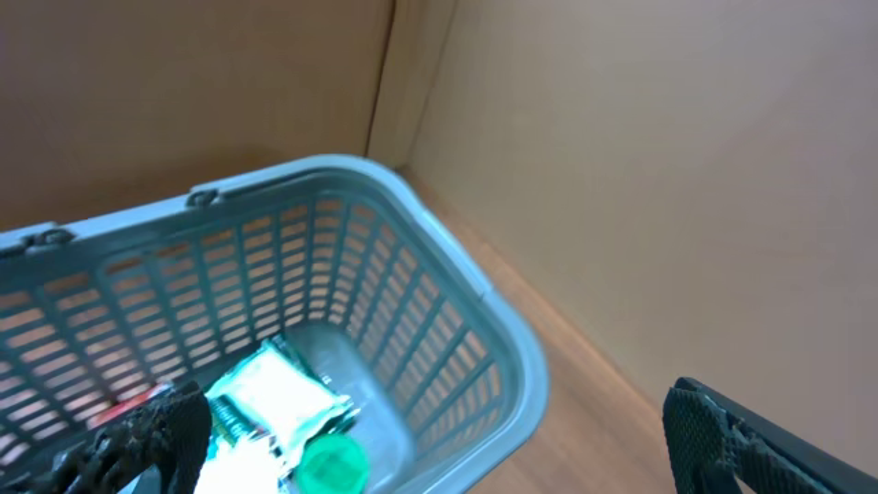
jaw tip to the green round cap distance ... 41.6 cm
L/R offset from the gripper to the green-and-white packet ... left by 17.3 cm
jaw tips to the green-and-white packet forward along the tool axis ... 27.5 cm
